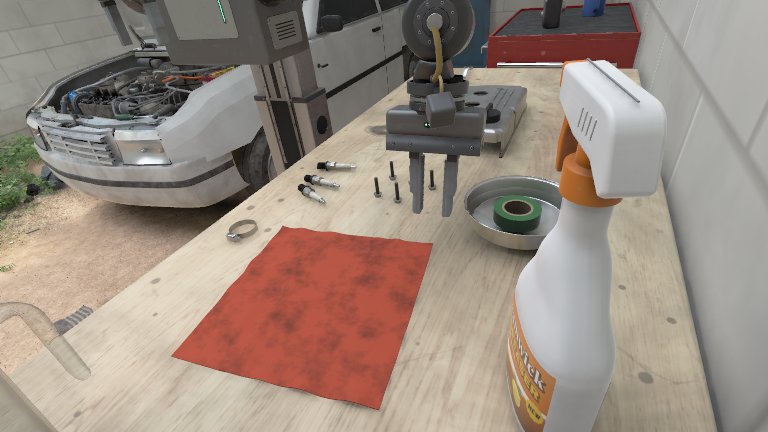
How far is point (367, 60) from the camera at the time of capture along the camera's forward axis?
2.920m

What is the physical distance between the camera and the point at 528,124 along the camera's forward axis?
0.826 meters

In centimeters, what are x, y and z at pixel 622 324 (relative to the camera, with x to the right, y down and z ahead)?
(24.2, 11.0, 38.2)

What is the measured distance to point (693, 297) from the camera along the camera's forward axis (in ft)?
1.300

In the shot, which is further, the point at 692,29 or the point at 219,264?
the point at 692,29

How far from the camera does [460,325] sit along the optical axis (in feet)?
1.318

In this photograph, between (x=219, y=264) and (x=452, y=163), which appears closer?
(x=452, y=163)

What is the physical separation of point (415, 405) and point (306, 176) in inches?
18.43

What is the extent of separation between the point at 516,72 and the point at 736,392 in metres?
1.067

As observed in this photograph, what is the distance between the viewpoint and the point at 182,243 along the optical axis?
217.8 centimetres

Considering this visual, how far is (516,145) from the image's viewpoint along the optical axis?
0.746 meters

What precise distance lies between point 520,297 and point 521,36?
49.49 inches

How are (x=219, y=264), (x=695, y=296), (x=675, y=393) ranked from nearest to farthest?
1. (x=675, y=393)
2. (x=695, y=296)
3. (x=219, y=264)

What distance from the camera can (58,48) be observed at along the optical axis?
3.899 meters

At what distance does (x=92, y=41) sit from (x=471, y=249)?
17.472ft

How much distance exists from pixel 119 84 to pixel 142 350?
2669 millimetres

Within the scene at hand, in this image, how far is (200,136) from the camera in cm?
180.5

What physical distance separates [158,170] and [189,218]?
0.666m

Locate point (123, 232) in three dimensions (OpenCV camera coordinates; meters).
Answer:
(-1.622, 0.103, 2.345)

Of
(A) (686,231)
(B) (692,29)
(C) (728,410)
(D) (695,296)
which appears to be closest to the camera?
(C) (728,410)

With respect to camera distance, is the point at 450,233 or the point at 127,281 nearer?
the point at 450,233

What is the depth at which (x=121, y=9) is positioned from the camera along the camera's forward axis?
2595 mm

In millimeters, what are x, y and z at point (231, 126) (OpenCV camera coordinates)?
(-774, -454, 1910)
